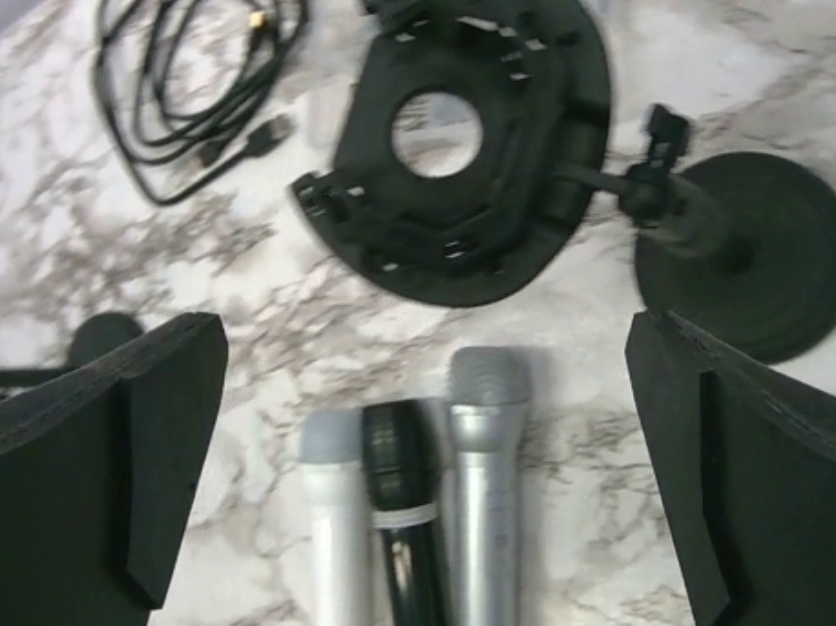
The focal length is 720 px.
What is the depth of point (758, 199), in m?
0.357
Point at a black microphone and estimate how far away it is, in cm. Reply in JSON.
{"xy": [400, 453], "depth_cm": 41.4}
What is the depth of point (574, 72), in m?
0.206
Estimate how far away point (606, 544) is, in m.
0.386
